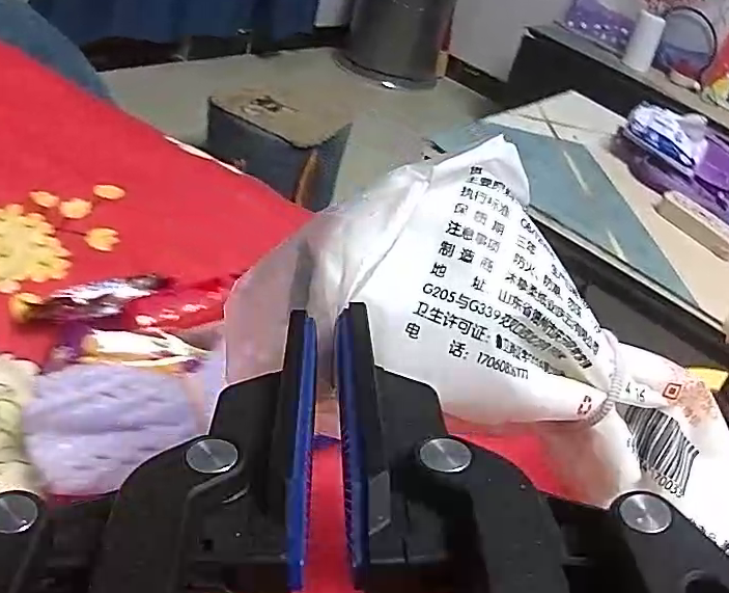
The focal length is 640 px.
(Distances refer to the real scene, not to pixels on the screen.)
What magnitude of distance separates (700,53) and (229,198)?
2102 millimetres

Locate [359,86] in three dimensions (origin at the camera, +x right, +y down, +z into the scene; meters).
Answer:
(-0.015, -0.767, 2.259)

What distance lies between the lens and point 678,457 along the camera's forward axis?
0.539ft

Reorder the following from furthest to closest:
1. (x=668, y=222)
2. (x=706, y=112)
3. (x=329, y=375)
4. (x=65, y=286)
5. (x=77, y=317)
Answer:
(x=706, y=112), (x=668, y=222), (x=65, y=286), (x=77, y=317), (x=329, y=375)

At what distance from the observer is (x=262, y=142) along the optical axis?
130.8 cm

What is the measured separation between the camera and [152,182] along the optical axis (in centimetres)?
39.6

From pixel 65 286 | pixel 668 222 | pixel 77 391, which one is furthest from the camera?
pixel 668 222

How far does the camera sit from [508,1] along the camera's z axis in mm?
2311

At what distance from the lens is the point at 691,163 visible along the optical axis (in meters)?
1.035

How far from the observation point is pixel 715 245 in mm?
910

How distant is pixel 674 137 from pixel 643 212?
0.202 meters

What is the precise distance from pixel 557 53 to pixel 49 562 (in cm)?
205.6

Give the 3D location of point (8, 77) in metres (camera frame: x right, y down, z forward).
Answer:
(-0.295, -0.172, 0.446)

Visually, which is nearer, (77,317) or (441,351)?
(441,351)

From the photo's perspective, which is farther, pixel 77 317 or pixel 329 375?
pixel 77 317

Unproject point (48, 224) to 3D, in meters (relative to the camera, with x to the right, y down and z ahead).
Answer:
(-0.180, -0.036, 0.331)

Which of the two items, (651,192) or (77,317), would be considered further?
(651,192)

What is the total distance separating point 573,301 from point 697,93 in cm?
211.3

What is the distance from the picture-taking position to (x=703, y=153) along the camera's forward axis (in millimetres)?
1055

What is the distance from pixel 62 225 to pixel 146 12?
1747 millimetres

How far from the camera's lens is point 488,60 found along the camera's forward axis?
2.480m

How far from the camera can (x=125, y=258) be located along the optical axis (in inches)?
13.17

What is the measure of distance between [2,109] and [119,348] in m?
0.270
